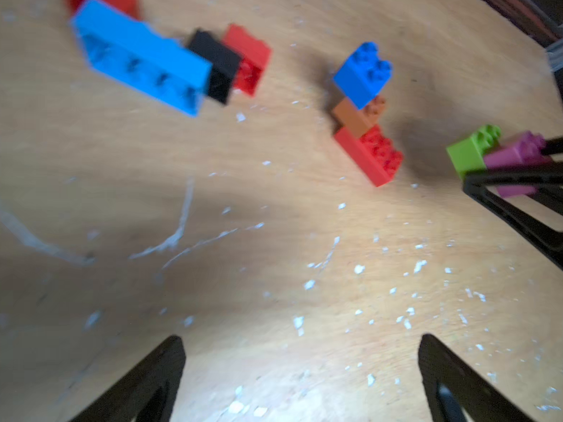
Where's the blue brick at (x=145, y=60) relative to the claw, left or right? left
What is the Euclidean distance from the gripper fingertips to the orange brick at (x=357, y=120)? around 6.5 inches
In the eye-in-hand camera, how far vertically is the blue brick at (x=145, y=60) from the gripper's approach line? up by 3.8 inches
